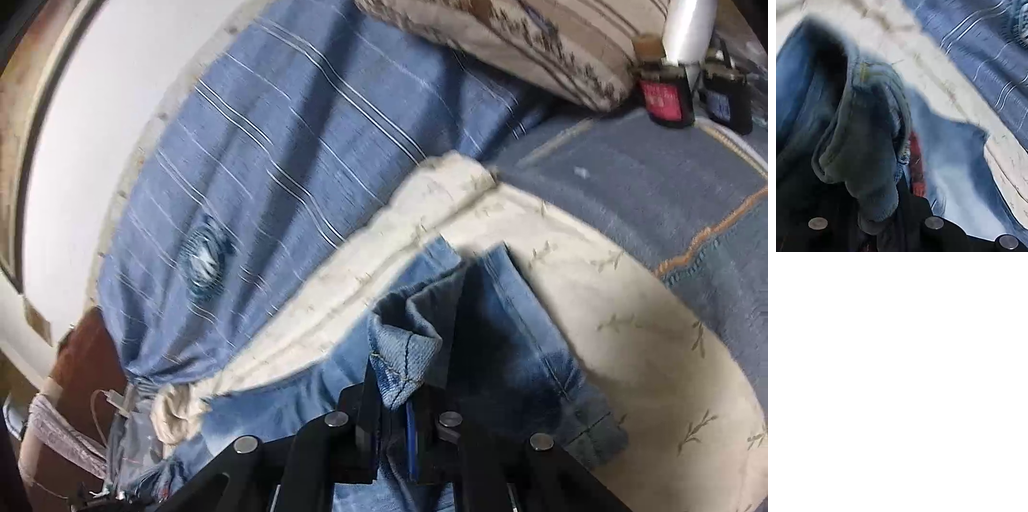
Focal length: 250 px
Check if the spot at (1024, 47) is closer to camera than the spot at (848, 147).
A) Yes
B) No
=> B
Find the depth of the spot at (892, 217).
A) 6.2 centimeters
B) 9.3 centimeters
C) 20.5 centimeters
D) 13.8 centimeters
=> B
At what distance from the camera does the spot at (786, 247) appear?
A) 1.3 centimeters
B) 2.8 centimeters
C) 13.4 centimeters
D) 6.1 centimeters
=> D
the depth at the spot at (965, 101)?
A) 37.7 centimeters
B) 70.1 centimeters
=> A
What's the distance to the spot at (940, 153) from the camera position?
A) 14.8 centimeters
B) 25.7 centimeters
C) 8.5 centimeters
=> B
